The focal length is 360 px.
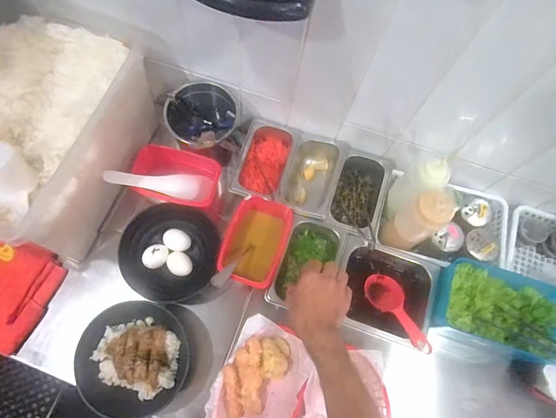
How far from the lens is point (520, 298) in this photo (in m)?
0.650

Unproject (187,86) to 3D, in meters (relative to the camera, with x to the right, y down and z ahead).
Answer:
(-0.171, -0.226, 0.676)

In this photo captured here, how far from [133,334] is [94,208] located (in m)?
0.241

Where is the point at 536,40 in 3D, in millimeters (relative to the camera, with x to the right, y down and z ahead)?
(304, -198, 472)

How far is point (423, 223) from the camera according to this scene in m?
0.610

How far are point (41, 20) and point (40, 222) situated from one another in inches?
15.17

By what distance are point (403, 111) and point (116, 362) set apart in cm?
62.5

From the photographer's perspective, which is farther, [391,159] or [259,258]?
[391,159]

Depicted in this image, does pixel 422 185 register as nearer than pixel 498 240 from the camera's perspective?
Yes

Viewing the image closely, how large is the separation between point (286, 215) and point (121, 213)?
343 mm

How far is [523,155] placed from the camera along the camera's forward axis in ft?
2.078

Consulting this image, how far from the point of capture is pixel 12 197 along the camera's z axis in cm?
53.7

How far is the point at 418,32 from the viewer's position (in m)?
0.505

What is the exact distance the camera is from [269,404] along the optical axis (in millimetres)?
605

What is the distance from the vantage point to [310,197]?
75.9cm

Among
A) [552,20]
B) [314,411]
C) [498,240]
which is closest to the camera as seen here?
[552,20]

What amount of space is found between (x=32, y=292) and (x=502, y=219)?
0.904 metres

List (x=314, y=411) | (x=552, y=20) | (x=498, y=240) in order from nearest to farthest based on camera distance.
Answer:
(x=552, y=20), (x=314, y=411), (x=498, y=240)

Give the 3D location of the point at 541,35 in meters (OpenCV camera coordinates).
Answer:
(0.305, -0.201, 0.466)

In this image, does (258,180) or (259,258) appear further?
(258,180)

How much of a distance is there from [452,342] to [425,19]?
53.9 centimetres

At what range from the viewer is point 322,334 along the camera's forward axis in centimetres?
50.2

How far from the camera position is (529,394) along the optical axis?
0.634m
